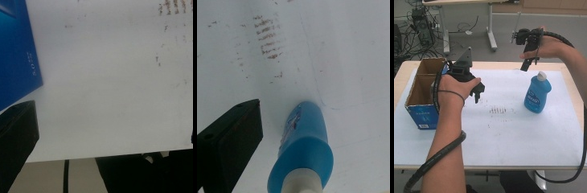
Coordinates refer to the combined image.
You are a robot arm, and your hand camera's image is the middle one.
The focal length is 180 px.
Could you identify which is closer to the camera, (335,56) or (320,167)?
(320,167)

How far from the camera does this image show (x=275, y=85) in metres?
0.314

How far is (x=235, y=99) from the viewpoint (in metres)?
0.323

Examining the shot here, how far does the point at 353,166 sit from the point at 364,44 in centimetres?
23.5

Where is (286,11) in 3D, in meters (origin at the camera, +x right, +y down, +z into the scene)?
(-0.010, -0.140, 0.292)

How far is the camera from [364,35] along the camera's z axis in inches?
11.35

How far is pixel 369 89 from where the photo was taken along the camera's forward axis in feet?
0.995

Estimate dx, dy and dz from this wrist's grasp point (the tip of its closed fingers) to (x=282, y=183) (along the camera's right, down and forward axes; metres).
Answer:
(-0.036, 0.068, 0.043)

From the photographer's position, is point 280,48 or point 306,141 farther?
point 280,48

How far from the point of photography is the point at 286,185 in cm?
13.6

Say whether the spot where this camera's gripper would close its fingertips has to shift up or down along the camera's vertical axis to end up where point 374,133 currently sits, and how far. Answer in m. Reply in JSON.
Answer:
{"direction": "down", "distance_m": 0.066}

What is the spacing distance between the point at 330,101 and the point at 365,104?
6.7 cm

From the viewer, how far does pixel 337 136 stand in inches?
12.69

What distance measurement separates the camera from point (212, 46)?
0.310m

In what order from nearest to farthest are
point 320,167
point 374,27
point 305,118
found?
point 320,167 < point 305,118 < point 374,27

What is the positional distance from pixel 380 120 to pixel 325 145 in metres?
0.200

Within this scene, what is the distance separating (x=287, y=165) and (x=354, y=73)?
0.211m

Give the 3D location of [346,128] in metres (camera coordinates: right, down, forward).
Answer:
(0.099, 0.060, 0.319)

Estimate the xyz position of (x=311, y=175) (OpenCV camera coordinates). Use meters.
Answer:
(0.015, 0.062, 0.138)

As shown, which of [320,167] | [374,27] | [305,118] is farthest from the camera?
[374,27]

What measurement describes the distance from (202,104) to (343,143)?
262mm

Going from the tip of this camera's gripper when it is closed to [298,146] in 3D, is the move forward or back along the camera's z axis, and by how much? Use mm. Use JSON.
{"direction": "forward", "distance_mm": 49}

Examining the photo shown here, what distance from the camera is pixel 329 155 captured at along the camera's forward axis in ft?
0.533

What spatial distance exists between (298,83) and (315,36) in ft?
0.283

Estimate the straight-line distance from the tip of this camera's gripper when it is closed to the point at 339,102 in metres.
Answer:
0.210

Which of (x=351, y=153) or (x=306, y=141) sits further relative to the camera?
(x=351, y=153)

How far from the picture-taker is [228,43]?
307mm
